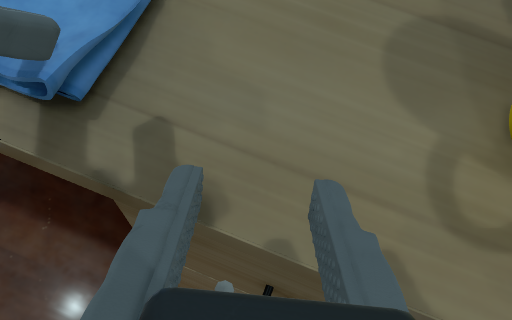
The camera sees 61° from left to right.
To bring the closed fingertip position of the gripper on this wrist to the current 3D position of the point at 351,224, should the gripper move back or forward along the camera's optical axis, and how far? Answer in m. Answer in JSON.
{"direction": "back", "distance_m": 0.035}

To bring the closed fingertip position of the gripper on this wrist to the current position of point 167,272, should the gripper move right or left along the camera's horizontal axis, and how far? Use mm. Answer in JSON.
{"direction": "left", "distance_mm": 21}

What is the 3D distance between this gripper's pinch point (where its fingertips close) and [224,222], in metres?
0.061

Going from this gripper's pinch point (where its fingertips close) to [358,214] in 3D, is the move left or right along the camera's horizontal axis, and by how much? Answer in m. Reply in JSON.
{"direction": "right", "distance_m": 0.054}

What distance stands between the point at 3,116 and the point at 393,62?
23.2 cm

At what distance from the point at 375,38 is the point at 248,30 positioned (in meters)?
0.082

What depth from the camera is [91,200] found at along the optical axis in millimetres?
992

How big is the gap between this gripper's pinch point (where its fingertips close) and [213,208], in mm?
64

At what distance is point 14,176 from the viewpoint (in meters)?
1.001

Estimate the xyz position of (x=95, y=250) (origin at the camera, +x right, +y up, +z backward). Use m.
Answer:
(-0.350, -0.197, -0.947)

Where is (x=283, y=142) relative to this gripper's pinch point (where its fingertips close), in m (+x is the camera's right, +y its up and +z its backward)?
(0.015, 0.022, -0.077)

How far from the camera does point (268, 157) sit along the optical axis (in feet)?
0.790

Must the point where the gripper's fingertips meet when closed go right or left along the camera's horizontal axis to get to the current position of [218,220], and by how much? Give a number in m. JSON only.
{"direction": "left", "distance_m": 0.020}

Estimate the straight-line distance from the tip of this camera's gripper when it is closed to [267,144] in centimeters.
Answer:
7.9

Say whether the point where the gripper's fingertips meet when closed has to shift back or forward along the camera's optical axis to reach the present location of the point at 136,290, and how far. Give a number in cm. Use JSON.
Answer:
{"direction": "back", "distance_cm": 7.4}

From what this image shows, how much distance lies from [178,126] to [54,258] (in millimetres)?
824

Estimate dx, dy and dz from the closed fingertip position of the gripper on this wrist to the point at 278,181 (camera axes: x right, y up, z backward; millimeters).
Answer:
(12, 1, -67)

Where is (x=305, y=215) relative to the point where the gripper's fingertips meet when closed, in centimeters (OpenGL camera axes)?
(2.6, -1.7, -6.0)

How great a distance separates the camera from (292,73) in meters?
0.265

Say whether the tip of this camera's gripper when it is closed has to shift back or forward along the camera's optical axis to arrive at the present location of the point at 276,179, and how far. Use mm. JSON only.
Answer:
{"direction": "forward", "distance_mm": 68}
